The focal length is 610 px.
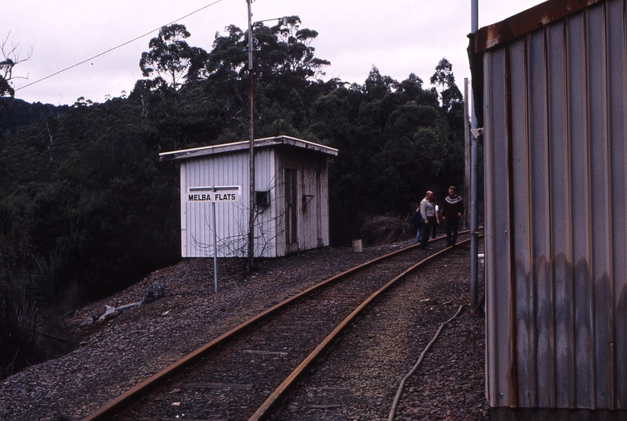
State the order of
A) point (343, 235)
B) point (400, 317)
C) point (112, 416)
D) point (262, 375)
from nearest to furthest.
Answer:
point (112, 416), point (262, 375), point (400, 317), point (343, 235)

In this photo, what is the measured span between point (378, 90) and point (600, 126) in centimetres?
4438

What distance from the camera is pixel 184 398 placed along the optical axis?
5531mm

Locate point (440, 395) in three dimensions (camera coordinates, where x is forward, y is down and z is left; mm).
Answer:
(5430, 1655, -1136)

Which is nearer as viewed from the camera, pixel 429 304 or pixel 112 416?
pixel 112 416

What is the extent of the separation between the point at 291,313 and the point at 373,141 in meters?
31.5

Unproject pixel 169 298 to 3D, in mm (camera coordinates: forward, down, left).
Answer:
(12648, 1842, 3003)

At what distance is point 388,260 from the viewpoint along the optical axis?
1538 centimetres

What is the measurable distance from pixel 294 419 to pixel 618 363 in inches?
98.3

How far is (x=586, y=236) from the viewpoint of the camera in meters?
3.87

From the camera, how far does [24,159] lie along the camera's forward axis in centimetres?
4794

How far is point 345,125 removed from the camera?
37594mm

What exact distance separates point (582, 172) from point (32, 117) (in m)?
75.8

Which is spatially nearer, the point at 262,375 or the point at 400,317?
the point at 262,375

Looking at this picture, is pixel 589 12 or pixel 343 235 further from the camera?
pixel 343 235

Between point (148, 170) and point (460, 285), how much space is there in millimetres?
20666

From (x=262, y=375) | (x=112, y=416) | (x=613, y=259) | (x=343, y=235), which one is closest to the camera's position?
(x=613, y=259)

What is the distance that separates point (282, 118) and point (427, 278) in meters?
27.4

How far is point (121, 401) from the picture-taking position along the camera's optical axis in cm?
513

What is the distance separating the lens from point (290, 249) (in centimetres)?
1695

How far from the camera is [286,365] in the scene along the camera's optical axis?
21.5ft

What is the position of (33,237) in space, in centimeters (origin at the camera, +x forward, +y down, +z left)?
(2478, 110, 1142)

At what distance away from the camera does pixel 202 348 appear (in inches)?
274
